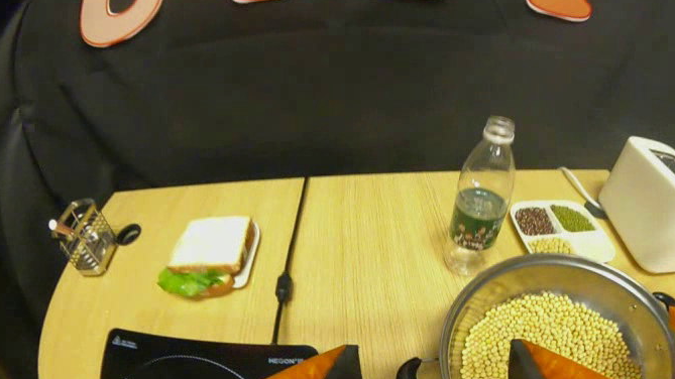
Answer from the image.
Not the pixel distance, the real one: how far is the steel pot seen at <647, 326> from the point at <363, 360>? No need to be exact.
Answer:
32 cm
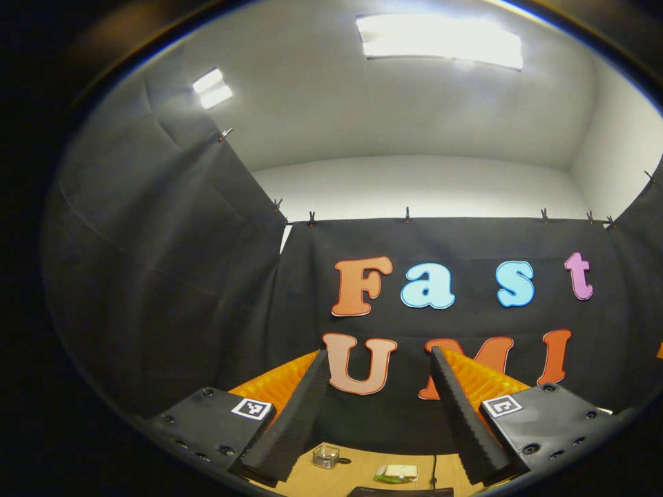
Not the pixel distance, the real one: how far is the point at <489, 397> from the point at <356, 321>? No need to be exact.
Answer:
80 cm
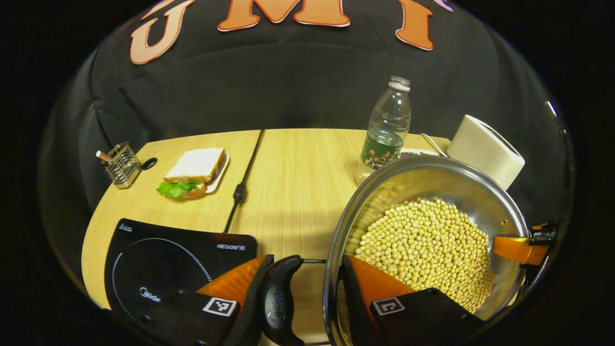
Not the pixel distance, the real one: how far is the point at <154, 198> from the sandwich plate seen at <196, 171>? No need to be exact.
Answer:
13 cm
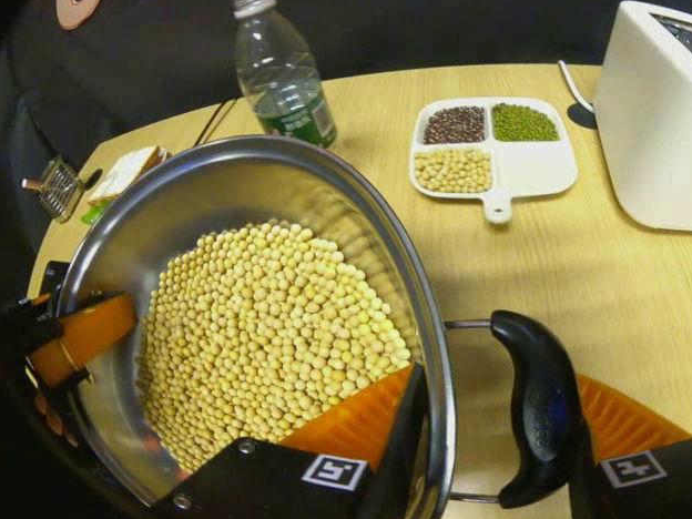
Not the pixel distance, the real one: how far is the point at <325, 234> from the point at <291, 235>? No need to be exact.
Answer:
3 cm
